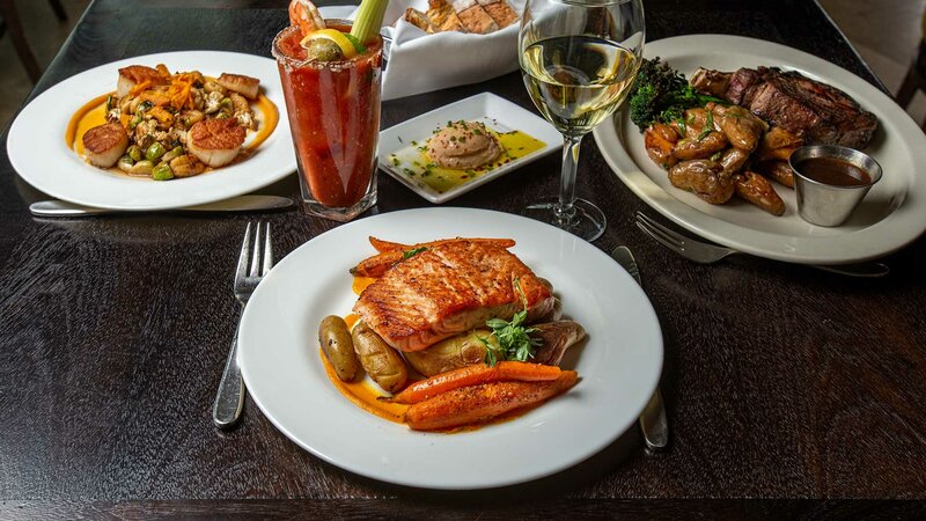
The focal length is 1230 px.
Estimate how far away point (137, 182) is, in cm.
103.3
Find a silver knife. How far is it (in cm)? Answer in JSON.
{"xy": [207, 207], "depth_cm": 102.4}
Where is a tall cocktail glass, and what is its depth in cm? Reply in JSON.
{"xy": [333, 124], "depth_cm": 97.9}
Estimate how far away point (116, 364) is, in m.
0.889
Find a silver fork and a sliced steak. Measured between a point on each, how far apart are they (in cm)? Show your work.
Silver fork: pixel (722, 251), depth ≈ 99.8 cm
Sliced steak: pixel (796, 104), depth ≈ 112.2 cm
Offset in the image plane ≈ 16.4 cm
Depth offset = 112.2 - 99.8 = 12.4 cm
Distance = √(offset in the image plane² + depth offset²) = √(16.4² + 12.4²) = 20.6 cm
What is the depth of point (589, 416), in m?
0.818
